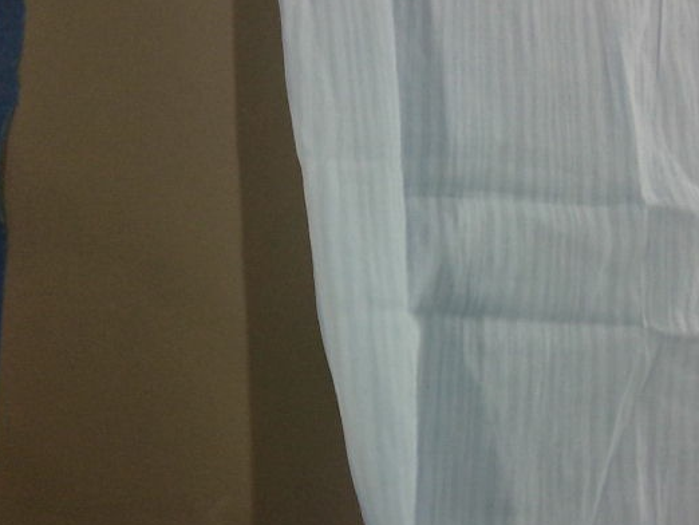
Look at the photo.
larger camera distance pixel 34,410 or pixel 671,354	Pixel 671,354
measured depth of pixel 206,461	18.1 cm
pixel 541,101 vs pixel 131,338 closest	Pixel 131,338
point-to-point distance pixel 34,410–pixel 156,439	3.5 cm
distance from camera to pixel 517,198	21.5 cm
